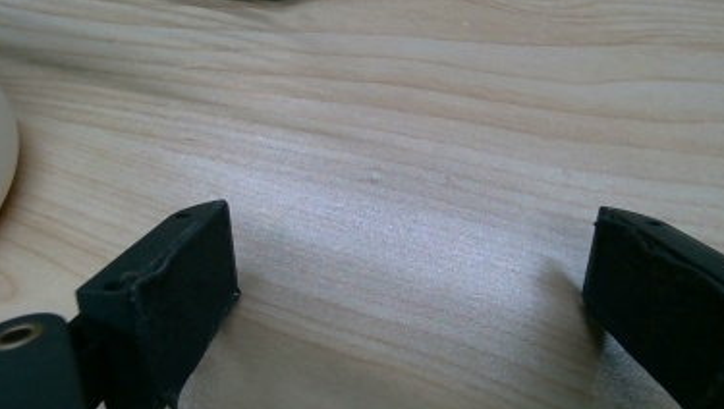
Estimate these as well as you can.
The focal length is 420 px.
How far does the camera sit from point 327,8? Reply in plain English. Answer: Measured from the camera, point 327,8 is 14.0 cm away.
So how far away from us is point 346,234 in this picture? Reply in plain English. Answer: From the viewpoint of this photo, point 346,234 is 10.3 cm away.
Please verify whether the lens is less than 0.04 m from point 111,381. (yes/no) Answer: no
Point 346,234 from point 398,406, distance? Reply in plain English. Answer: The distance separating point 346,234 and point 398,406 is roughly 4.0 cm.
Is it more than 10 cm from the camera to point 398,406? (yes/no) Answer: no
